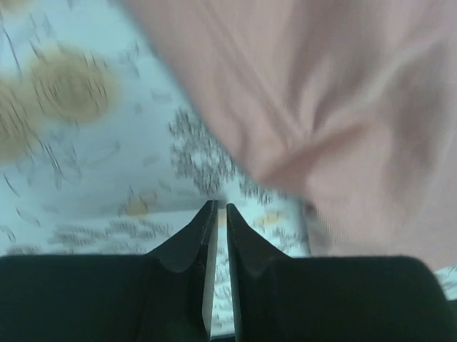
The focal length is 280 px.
At what distance from the camera does the pink sleeve cloth at (327, 95) appear (mm)? Digits only.
=> 113
Does the end effector need a leftward or rightward shift to align with the pink sleeve cloth at (327, 95)?
=> right
